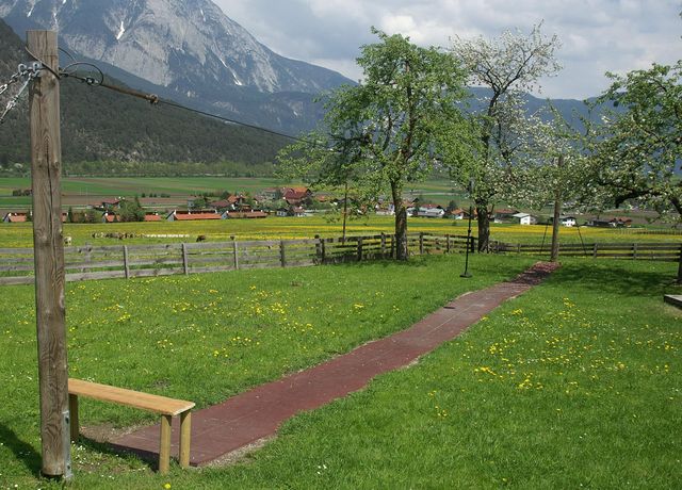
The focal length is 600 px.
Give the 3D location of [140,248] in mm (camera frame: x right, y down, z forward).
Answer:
(-8963, 166, 26797)

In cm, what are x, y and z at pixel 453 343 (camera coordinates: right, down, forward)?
(282, 248, 1509)

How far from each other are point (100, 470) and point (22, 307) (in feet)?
39.7

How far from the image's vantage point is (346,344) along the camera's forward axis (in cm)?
1462

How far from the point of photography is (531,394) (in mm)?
11102

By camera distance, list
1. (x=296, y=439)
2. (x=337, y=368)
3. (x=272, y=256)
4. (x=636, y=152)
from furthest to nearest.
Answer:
1. (x=272, y=256)
2. (x=636, y=152)
3. (x=337, y=368)
4. (x=296, y=439)

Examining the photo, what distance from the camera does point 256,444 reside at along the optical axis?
8.88 meters

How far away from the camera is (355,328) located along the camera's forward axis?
53.3ft

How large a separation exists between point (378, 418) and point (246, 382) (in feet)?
10.1

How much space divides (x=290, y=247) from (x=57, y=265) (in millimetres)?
28253

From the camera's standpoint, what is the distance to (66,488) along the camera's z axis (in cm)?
706

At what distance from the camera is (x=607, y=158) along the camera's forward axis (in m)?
26.9

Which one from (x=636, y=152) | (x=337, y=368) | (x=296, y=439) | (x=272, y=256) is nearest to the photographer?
(x=296, y=439)

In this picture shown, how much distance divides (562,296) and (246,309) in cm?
1261

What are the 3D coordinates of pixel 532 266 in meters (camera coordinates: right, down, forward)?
(10.93, 1.25, 34.31)

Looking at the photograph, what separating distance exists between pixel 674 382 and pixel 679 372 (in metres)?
0.98

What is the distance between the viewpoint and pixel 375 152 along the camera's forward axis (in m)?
31.2

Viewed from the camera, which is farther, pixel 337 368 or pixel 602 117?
pixel 602 117

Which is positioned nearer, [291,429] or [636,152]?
[291,429]

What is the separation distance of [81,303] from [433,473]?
584 inches

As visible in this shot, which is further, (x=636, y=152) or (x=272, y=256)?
(x=272, y=256)

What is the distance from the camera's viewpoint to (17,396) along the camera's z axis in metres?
10.2

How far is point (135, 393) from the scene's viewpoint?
8625 mm
